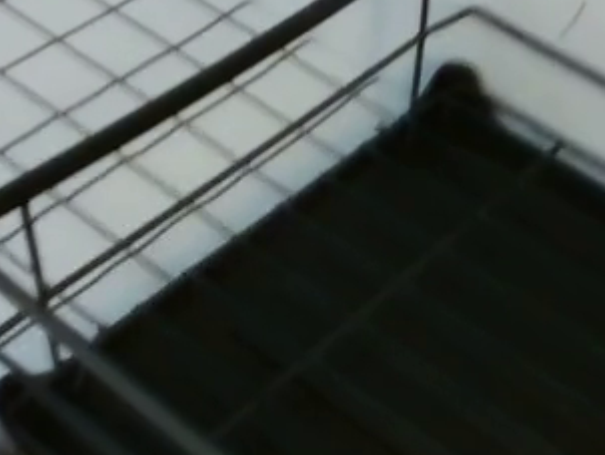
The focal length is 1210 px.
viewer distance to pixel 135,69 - 0.696 m
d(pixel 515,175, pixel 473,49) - 0.070 m
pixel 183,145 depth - 0.654 m
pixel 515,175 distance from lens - 0.636 m
